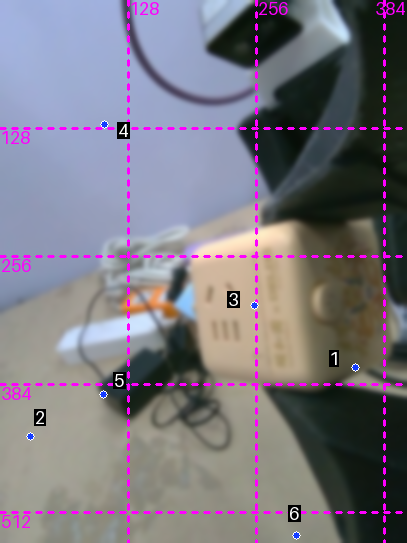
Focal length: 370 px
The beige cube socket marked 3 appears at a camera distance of 0.111 m.
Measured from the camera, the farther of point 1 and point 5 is point 5.
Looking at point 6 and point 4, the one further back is point 4.
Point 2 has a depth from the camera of 0.426 m.
